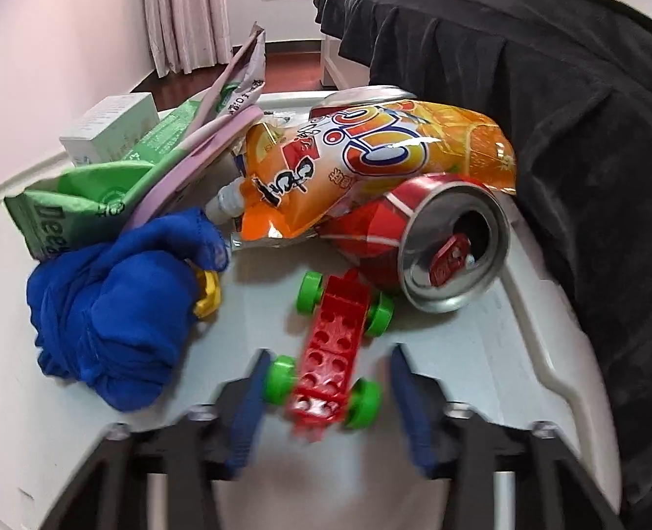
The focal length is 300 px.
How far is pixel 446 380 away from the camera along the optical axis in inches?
4.63

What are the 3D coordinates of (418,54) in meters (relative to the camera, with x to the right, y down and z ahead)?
(0.107, -0.252, 0.279)

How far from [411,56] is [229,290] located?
0.349 meters

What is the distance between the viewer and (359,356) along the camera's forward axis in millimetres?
125

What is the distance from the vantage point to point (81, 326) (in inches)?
3.20

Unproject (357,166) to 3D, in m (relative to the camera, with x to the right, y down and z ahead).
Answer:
(0.012, -0.039, 0.113)

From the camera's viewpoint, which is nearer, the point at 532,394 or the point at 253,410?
the point at 253,410

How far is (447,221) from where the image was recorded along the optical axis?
0.339ft

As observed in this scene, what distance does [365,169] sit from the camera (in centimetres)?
11.3

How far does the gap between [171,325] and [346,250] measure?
7.3cm

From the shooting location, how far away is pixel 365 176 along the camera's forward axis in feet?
0.375

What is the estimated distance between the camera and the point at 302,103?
0.845ft

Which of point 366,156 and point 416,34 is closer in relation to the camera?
point 366,156

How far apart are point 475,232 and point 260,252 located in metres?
0.107

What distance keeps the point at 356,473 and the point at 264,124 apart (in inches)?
6.74

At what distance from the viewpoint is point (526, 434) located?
5.9 centimetres

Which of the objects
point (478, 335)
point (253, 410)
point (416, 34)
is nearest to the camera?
point (253, 410)

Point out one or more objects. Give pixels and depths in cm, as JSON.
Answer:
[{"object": "crushed can", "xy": [426, 247], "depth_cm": 10.5}, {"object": "red toy car", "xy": [331, 349], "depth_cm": 11.1}]
